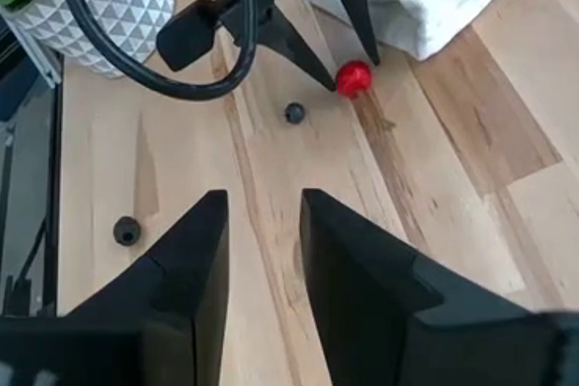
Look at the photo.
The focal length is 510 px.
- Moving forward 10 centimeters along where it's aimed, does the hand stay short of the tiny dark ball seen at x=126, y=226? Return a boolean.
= true
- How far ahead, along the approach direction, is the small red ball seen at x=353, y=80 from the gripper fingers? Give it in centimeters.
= 23.6
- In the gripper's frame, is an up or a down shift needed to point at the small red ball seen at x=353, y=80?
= down
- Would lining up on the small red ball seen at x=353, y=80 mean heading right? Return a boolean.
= true
